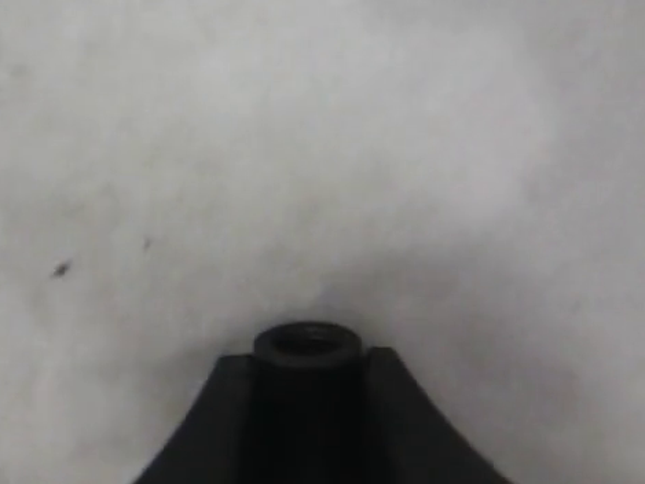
(1) How far away from the viewer does the surface at 190,282 sit?
1) 4.5 inches
2) 1.5 inches
3) 2.6 inches
4) 7.8 inches
Solution: 1
(2) I want to know how far the black sleeve at 307,425 is from the camera.
1) 4.1 inches
2) 14.4 inches
3) 7.7 inches
Solution: 1
(3) Report the depth value at the surface at 530,204.
1) 7.4 inches
2) 2.8 inches
3) 4.5 inches
Solution: 3
(4) Give the depth of the surface at 512,68 relative to the camera.
1) 4.2 inches
2) 1.9 inches
3) 2.8 inches
4) 6.4 inches
Solution: 1
(5) Between the black sleeve at 307,425 and the surface at 190,282, how far is it?
1) 1.8 inches
2) 1.2 inches
Solution: 2
(6) Compute the depth of the surface at 372,462 in camera coordinates.
1) 3.9 inches
2) 5.6 inches
Solution: 1
